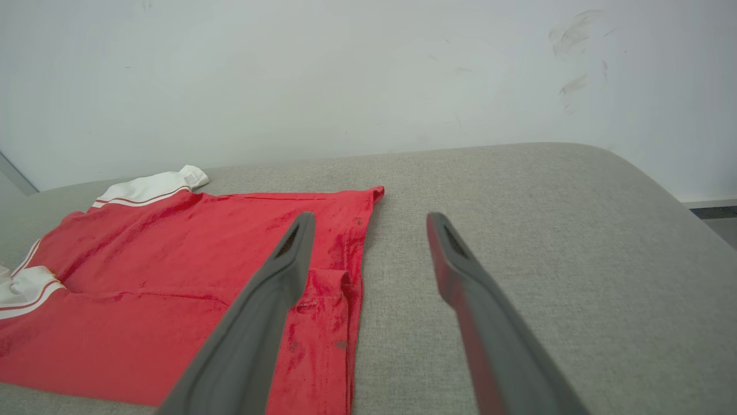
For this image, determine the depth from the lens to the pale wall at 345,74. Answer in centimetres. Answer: 53.5 cm.
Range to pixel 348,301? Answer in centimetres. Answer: 21.6 cm.
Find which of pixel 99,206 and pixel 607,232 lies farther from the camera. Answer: pixel 99,206
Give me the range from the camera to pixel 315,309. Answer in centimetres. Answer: That's 21.9 cm.
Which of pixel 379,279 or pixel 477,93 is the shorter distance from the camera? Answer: Pixel 379,279 is closer.
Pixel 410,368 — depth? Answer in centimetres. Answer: Maybe 18.5 cm.
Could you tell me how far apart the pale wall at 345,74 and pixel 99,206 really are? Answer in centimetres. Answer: It's about 44.8 cm.
